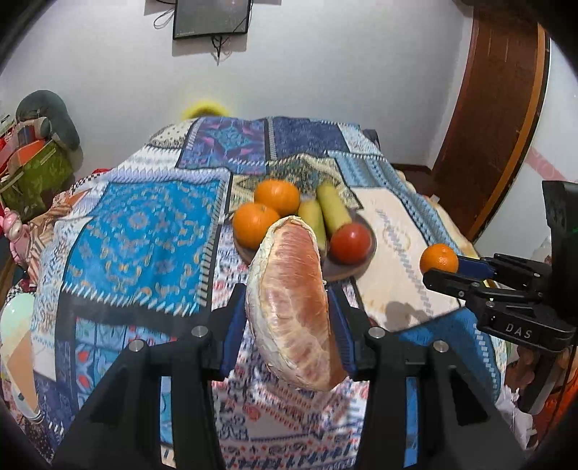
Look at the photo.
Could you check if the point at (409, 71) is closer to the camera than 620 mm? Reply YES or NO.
NO
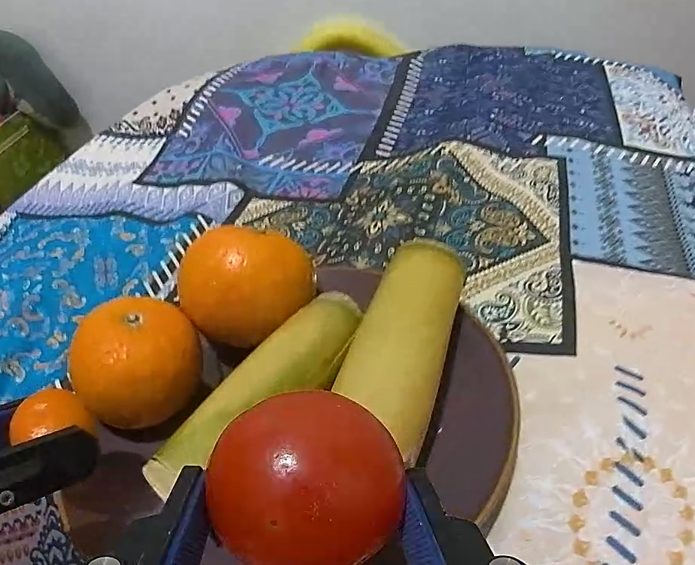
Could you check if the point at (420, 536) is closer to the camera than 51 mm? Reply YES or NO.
NO
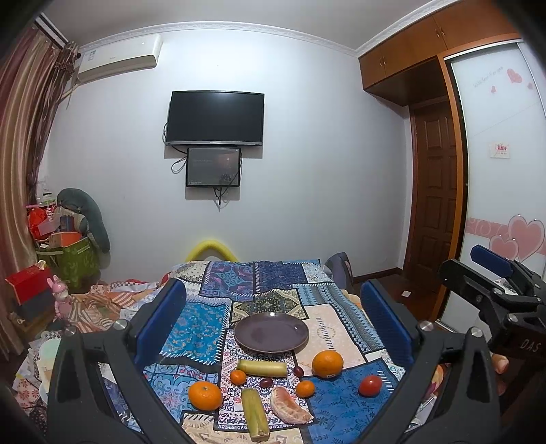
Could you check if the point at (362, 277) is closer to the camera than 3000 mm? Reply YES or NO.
YES
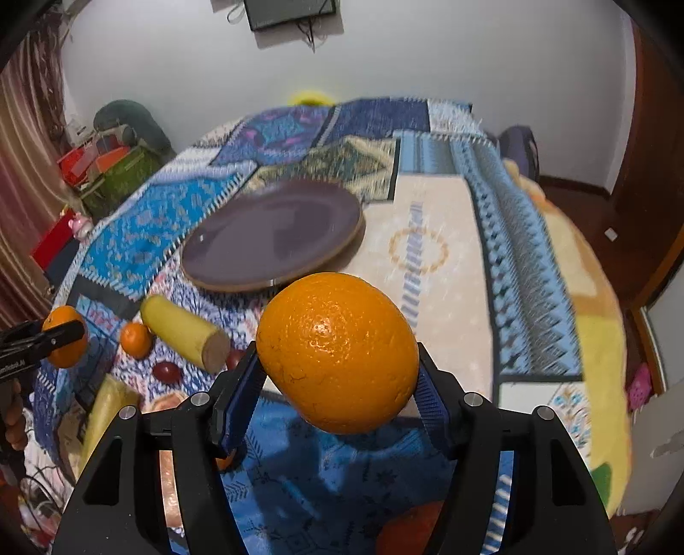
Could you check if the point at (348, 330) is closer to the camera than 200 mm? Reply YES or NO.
YES
